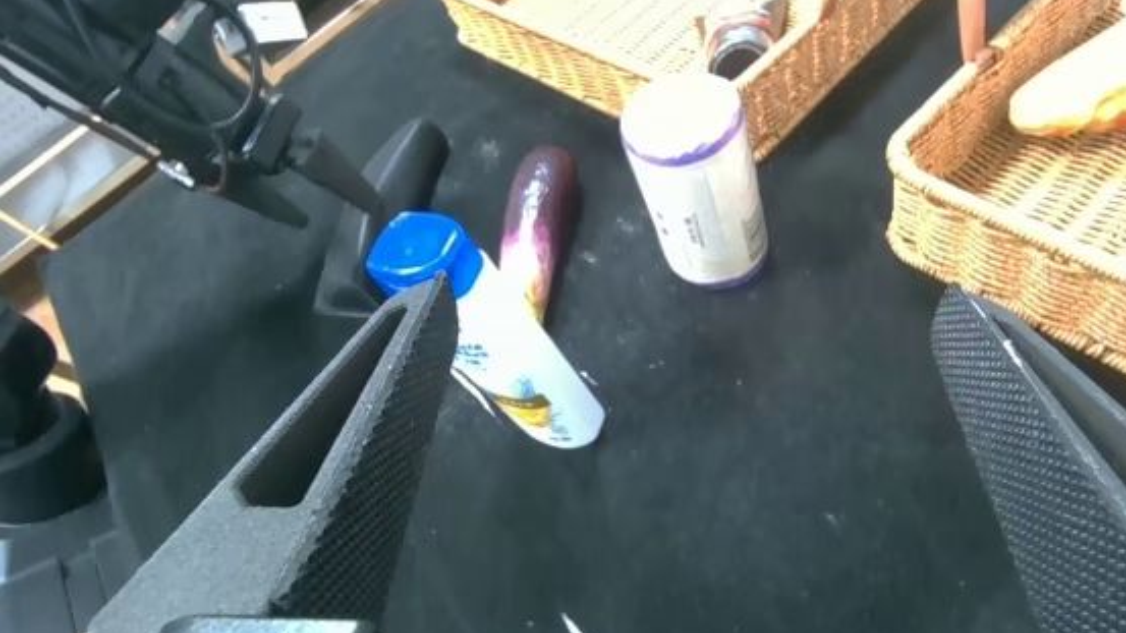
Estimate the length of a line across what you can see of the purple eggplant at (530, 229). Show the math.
Physical span ≈ 4.5 cm
Edge pixels: (506, 223), (570, 239)
Span in the image = √((570 − 506)² + (239 − 223)²) = 66 px
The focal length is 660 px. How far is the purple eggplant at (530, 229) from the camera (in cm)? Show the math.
Distance from the camera = focal length × physical span ÷ span in the image = 660 × 4.5 ÷ 66 = 45.0 cm
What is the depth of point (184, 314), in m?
0.56
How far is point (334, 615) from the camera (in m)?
0.08
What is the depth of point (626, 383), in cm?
39.3
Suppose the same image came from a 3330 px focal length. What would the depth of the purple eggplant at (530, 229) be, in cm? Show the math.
Distance from the camera = focal length × physical span ÷ span in the image = 3330 × 4.5 ÷ 66 = 227.0 cm
